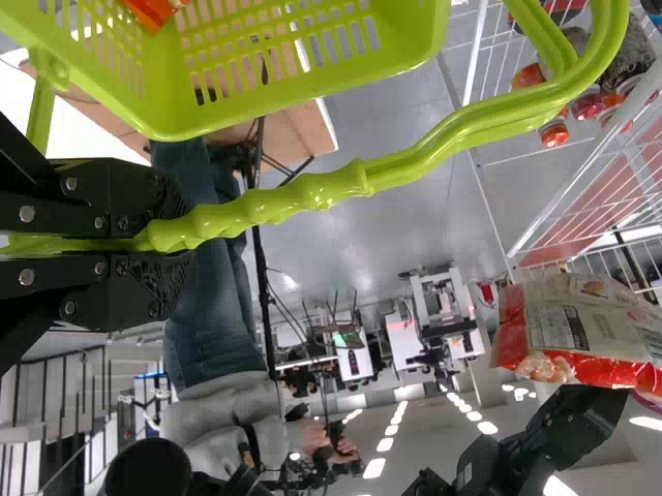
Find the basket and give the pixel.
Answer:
(300, 76)

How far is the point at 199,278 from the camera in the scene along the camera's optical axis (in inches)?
44.55

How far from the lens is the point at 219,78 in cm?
35.4

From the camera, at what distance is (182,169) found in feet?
4.02

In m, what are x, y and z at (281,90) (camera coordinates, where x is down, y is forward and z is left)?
(-0.125, 0.331, 0.039)

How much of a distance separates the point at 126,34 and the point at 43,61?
0.286 feet

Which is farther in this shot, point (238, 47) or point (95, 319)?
point (238, 47)

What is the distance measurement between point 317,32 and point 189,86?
0.12 meters

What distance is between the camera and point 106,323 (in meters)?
0.14

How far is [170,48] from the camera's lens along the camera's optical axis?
337 millimetres

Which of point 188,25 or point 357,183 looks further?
point 188,25

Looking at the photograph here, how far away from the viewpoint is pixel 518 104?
0.511 feet

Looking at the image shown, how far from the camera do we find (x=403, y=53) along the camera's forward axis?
12.13 inches

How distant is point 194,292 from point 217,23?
2.915ft

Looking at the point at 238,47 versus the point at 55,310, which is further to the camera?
the point at 238,47

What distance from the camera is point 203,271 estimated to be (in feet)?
3.74

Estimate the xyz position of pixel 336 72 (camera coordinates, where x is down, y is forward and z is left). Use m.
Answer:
(-0.139, 0.328, -0.005)

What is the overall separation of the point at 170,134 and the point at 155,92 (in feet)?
0.11
